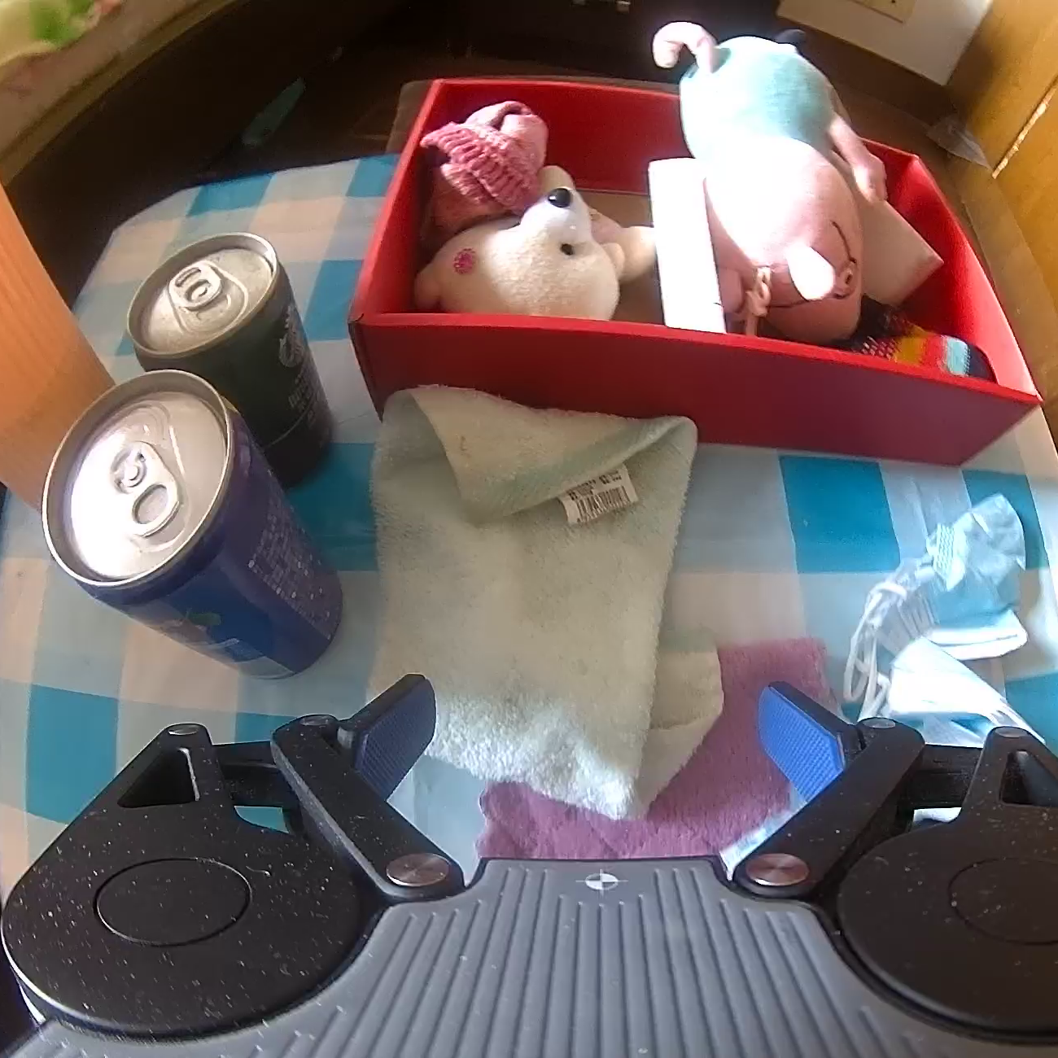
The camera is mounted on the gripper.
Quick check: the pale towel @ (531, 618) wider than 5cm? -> Yes.
